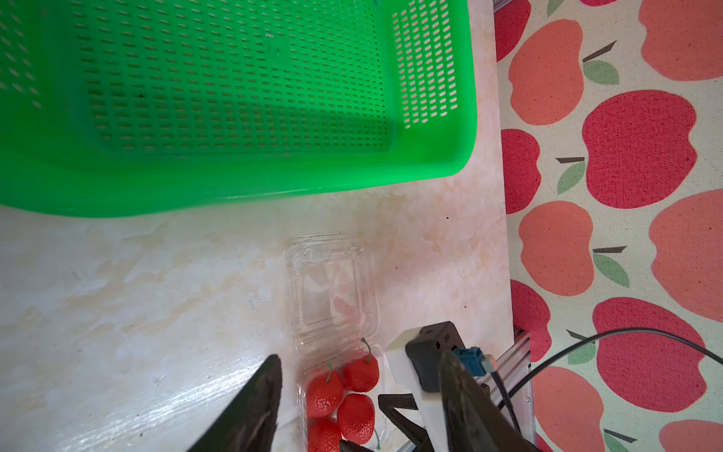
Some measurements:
> how far ahead of the gripper tips is the green basket seen at (234,184) along its axis
[metres] A rough figure will do.
0.06
> Left/right offset of the green basket seen at (234,184) with respect to the end effector? [metres] A rough figure will do.
left: 0.06
> For alignment with the green basket seen at (234,184), how much vertical motion in the tool frame does the gripper need? [metres] A rough figure will do.
up: 0.04
